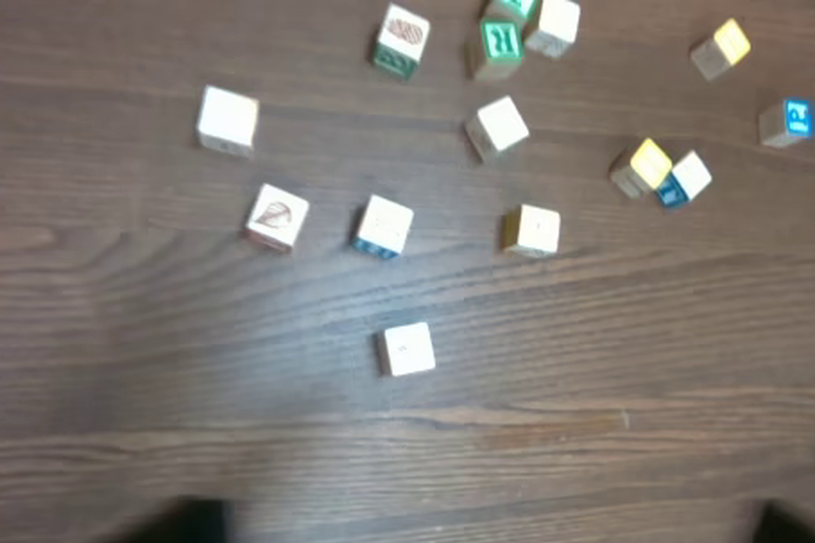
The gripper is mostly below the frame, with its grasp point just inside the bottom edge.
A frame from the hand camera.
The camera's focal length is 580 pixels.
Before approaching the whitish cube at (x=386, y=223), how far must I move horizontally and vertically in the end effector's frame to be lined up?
Left 5.3 cm, then down 3.7 cm

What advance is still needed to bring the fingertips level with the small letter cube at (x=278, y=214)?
28.2 cm

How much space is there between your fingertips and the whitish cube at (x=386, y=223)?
30.8 cm

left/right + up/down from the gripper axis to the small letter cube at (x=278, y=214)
Left 11.7 cm, then down 2.5 cm

